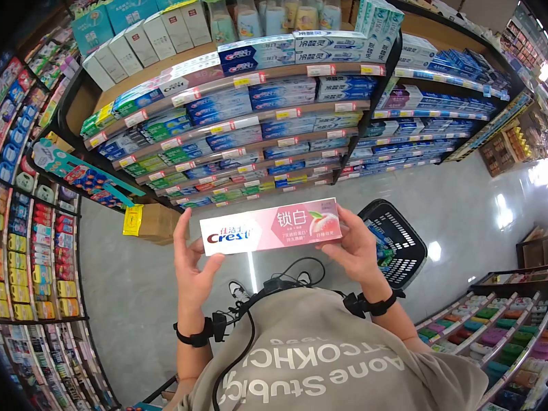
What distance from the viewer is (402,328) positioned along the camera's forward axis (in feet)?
1.062

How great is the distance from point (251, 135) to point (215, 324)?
28.87 inches

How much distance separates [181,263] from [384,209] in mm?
1205

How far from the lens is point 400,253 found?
1271mm

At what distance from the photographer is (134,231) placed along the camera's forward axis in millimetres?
1160

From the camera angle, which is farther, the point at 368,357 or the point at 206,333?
the point at 206,333

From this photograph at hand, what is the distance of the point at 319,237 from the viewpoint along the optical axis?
28.0 cm

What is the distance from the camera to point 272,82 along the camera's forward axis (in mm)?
618

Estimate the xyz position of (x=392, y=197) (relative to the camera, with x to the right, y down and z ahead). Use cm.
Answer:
(101.0, -6.9, 160.4)

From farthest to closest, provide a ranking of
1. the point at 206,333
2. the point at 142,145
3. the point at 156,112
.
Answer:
the point at 142,145 > the point at 156,112 > the point at 206,333

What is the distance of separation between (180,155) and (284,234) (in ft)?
2.520

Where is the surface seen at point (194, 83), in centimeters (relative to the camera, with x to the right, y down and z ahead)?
(-24.2, -36.5, 52.4)

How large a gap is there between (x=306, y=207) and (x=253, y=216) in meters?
0.076

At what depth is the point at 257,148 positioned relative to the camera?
102.4cm

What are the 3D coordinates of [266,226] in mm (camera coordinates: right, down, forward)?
(-11, 30, 293)

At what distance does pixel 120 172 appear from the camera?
845 millimetres

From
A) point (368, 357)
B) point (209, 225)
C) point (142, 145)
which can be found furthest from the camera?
point (142, 145)

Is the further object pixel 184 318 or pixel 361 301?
pixel 361 301

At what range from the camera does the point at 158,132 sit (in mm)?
678

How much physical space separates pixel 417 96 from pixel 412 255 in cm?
95.9

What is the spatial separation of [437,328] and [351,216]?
5.011 feet

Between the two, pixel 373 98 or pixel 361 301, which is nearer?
pixel 361 301

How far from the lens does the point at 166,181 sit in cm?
105.4
